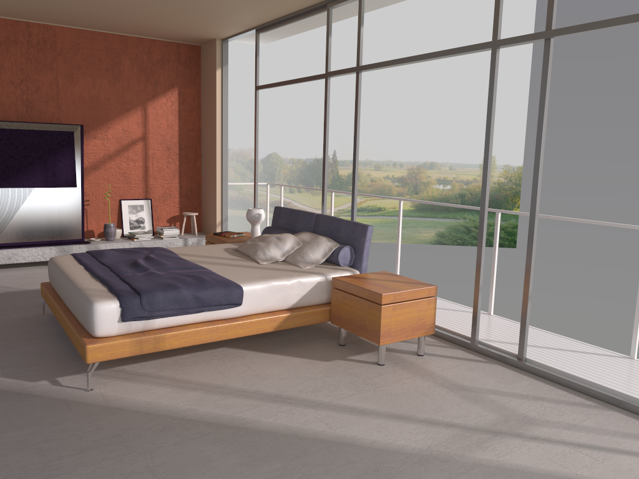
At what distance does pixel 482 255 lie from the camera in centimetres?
436

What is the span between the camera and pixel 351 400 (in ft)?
11.6

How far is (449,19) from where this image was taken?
77.2 feet

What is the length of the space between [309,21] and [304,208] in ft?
60.9

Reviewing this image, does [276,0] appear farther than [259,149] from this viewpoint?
No

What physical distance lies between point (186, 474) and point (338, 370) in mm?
1556

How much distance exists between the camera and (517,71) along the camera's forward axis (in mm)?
23556

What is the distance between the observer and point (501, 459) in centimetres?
288

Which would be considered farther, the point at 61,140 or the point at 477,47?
the point at 61,140

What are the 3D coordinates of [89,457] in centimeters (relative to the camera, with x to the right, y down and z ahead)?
(-116, 110, 279)

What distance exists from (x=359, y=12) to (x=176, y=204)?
440 centimetres

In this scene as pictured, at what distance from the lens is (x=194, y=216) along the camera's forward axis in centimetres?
844

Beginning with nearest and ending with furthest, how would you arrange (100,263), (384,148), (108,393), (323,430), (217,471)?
(217,471), (323,430), (108,393), (100,263), (384,148)

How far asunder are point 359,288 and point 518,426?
58.2 inches

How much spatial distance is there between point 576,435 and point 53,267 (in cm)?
413

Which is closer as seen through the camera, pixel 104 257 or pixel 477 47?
pixel 477 47

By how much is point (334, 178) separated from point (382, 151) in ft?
7.99

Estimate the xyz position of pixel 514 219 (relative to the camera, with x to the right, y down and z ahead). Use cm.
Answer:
(863, -87, 2448)

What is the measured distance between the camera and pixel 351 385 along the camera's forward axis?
12.3 feet

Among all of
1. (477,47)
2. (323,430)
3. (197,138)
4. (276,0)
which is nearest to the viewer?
(323,430)

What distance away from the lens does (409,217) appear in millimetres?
24923

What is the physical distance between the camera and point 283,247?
5.07 meters

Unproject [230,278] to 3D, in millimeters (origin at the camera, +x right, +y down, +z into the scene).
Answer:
(-696, 305, 4329)
